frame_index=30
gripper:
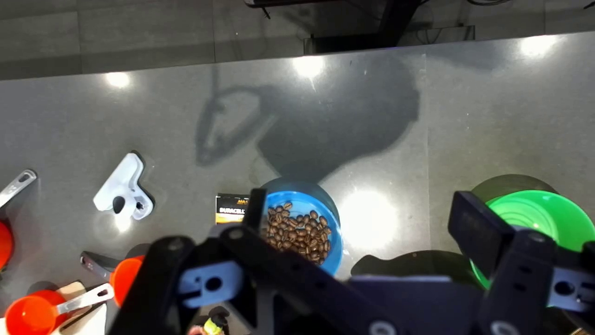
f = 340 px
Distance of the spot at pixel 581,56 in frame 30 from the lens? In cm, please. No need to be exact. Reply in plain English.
The spot at pixel 581,56 in frame 30 sits about 37 cm away.
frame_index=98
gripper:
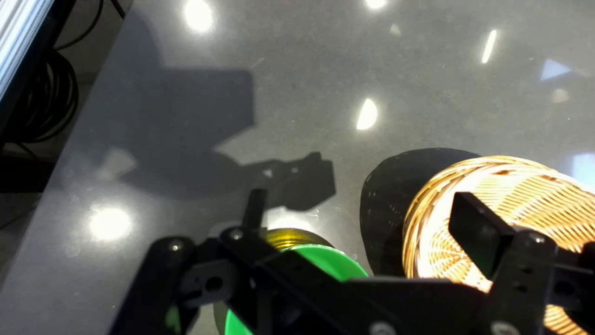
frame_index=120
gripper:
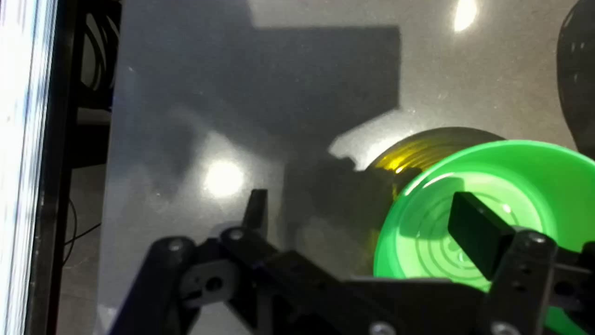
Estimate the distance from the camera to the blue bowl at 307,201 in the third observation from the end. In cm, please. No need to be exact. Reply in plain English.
Around 39 cm.
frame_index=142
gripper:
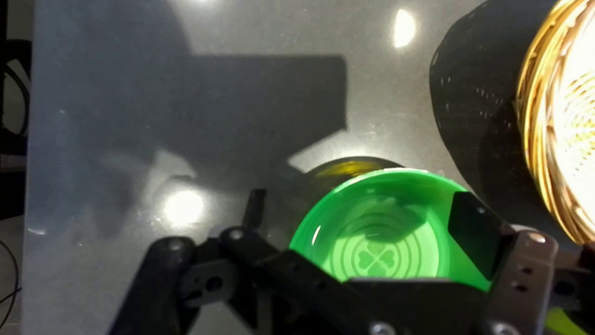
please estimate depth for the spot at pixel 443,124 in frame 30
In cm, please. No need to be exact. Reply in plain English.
Roughly 40 cm from the viewpoint.
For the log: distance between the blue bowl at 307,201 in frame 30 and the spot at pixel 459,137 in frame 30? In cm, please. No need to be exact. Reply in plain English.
~19 cm
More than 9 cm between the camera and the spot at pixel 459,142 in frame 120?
Yes.
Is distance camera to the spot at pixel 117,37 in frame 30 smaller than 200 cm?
Yes.
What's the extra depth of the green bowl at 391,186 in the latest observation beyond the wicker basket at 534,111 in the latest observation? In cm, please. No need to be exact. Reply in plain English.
It's 5 cm deeper.
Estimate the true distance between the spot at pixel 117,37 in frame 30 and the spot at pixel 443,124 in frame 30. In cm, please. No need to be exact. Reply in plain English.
Close to 143 cm.
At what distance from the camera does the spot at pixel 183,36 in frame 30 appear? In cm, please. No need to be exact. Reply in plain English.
Around 135 cm.
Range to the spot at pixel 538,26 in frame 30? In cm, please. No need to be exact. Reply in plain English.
About 117 cm from the camera.
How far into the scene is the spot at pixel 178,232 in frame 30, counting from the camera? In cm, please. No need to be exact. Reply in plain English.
I'd estimate 46 cm.
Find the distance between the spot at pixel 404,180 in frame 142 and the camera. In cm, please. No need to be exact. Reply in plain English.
Depth: 19 cm.
